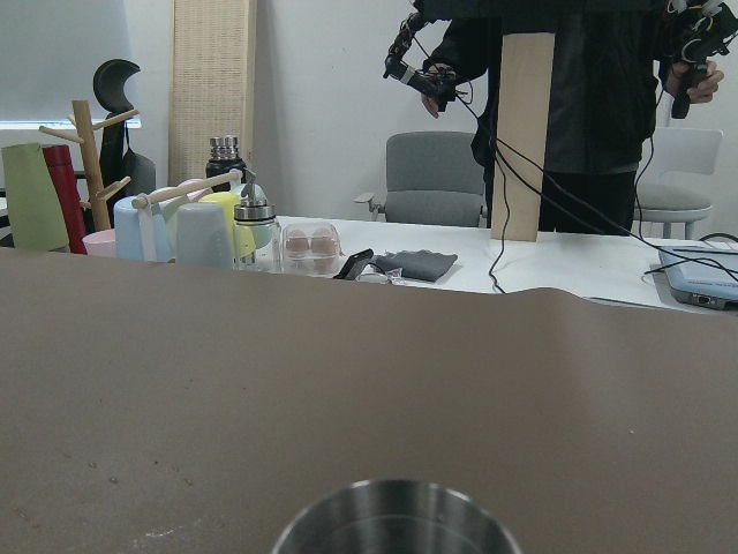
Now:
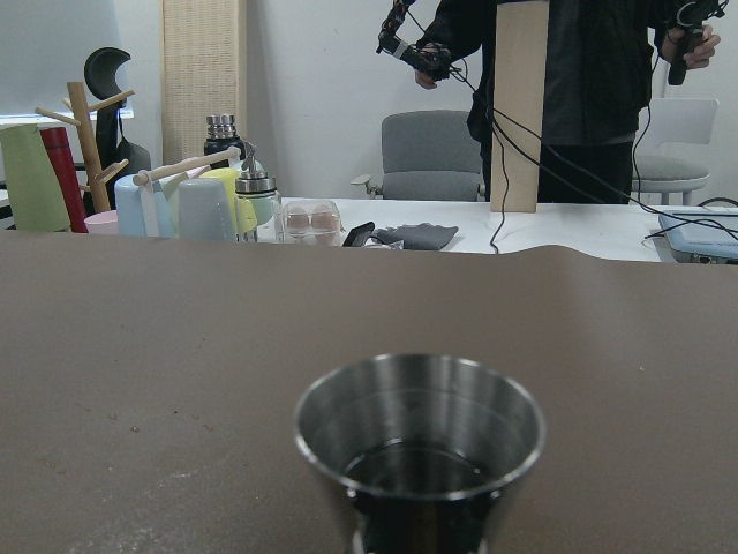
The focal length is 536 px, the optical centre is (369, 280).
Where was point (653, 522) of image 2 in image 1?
out of view
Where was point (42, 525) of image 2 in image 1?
out of view
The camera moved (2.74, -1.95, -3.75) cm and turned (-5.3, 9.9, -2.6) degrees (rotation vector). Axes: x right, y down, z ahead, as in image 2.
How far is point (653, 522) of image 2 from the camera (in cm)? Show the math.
Same point in image 1: out of view, so can't triangulate
Depth ≈ 30.2 cm
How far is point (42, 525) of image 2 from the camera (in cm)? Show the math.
Same point in image 1: out of view, so can't triangulate
Depth ≈ 26.3 cm
